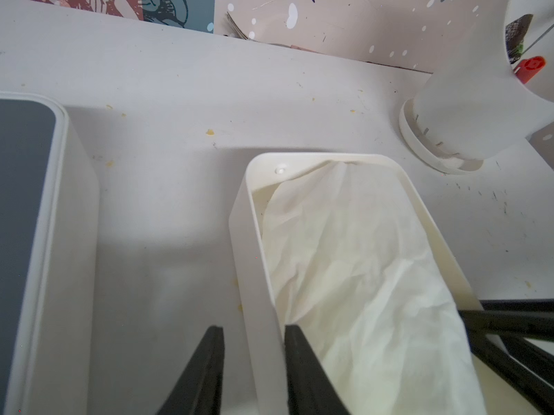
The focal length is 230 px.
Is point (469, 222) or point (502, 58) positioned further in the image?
point (469, 222)

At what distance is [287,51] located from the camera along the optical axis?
326mm

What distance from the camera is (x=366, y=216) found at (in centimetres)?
14.5

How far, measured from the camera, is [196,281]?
5.98 inches

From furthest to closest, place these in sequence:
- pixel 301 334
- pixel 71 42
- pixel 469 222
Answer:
1. pixel 469 222
2. pixel 71 42
3. pixel 301 334

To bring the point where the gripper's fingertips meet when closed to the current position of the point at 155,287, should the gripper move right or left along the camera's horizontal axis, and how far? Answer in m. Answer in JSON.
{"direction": "left", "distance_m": 0.068}

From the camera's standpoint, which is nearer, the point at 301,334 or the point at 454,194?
the point at 301,334

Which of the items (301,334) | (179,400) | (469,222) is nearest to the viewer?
(179,400)

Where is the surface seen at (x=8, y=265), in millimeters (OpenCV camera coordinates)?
(-97, 20, 75)

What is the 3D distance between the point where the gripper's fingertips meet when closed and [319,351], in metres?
0.032

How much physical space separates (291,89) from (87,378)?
300mm

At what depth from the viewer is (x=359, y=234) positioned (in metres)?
0.138

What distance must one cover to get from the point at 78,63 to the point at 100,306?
20.7cm

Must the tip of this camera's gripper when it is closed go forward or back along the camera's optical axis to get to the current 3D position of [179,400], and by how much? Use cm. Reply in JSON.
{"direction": "back", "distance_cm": 3.6}

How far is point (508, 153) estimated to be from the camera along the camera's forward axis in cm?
39.7

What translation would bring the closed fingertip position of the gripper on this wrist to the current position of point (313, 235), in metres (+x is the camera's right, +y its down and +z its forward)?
(0.029, -0.034, 0.041)

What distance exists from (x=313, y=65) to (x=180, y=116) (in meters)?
0.212

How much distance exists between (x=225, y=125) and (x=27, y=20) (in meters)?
0.210

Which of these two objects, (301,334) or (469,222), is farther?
(469,222)

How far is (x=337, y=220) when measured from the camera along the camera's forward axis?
5.51 inches

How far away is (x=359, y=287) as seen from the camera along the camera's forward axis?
0.124 meters

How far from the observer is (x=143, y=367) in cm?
12.3

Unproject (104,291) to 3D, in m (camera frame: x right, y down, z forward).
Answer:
(-0.103, 0.047, 0.131)

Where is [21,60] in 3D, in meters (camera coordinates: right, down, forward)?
(-0.218, -0.118, 0.177)

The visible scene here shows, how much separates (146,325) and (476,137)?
1.116 feet

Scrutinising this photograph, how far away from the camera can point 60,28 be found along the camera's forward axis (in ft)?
0.680
